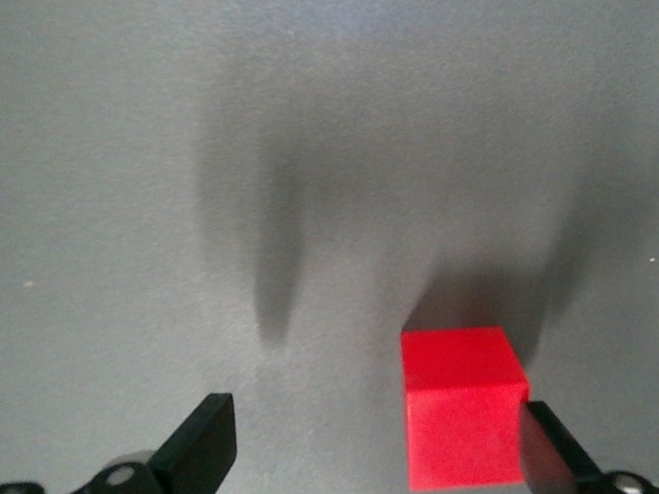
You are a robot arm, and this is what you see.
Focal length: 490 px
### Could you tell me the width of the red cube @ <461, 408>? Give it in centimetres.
approximately 3.3cm

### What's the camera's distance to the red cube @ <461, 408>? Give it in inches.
approximately 5.4in

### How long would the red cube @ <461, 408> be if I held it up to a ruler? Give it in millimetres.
approximately 47mm

